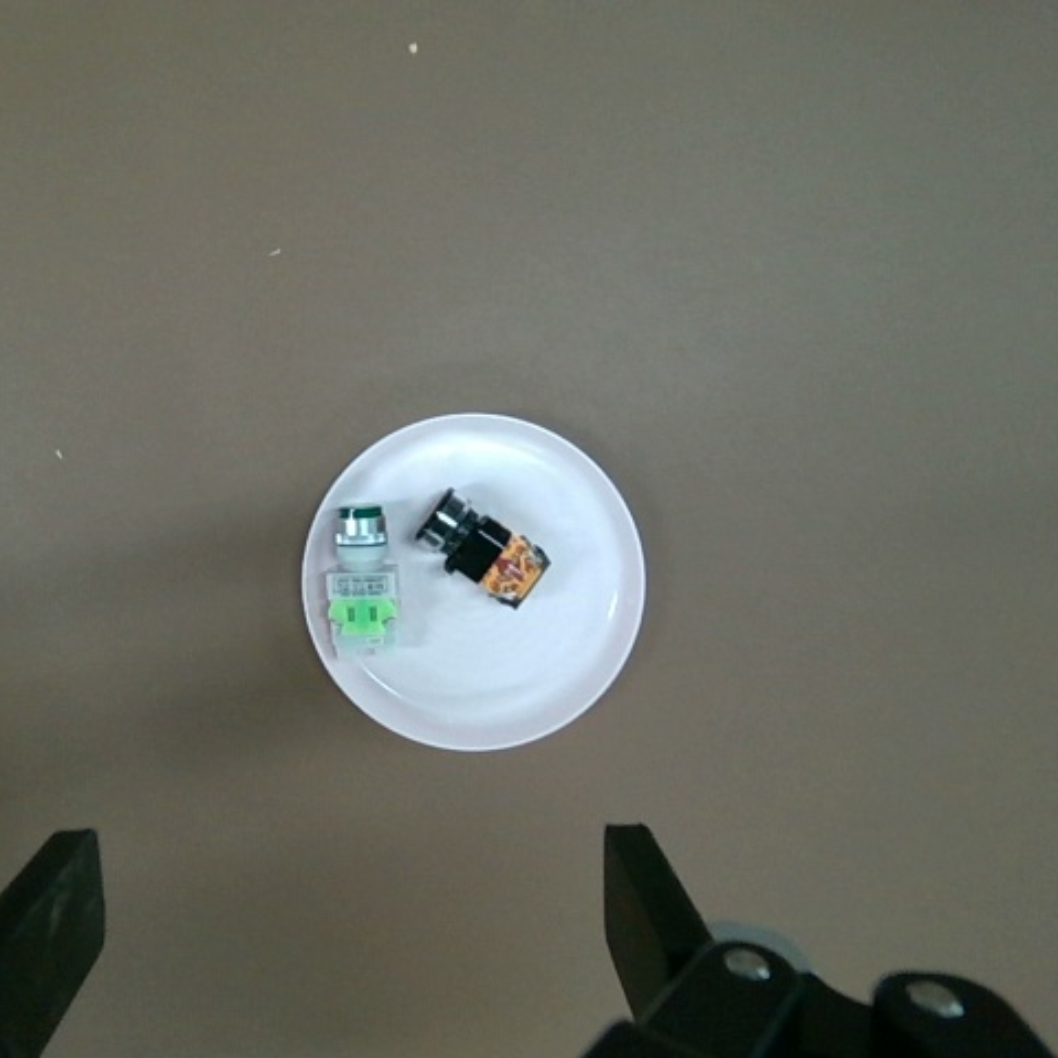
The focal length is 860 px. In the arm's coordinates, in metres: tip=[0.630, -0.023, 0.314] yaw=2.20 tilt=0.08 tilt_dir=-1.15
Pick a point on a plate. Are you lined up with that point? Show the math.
Plate: pixel (483, 673)
Spot straight below the gripper: (427, 583)
Offset right in the picture ≈ 0.032 m
Offset up in the picture ≈ -0.052 m
Picture right, in the arm's axes = (cos(yaw), sin(yaw)) = (cos(2.20), sin(2.20)) = (-0.589, 0.808)
Picture up, in the arm's axes = (-sin(yaw), cos(yaw)) = (-0.808, -0.589)
Move = offset right × picture right + offset up × picture up = 0.032 × (-0.589, 0.808) + (-0.052) × (-0.808, -0.589) = (0.023, 0.056) m
Goal = tip + move = (0.630, -0.023) + (0.023, 0.056) = (0.653, 0.033) m
Length of the move = √(0.023² + 0.056²) = 0.061 m
Lined up (within 0.02 m)? 0.061 ≥ 0.02, so no
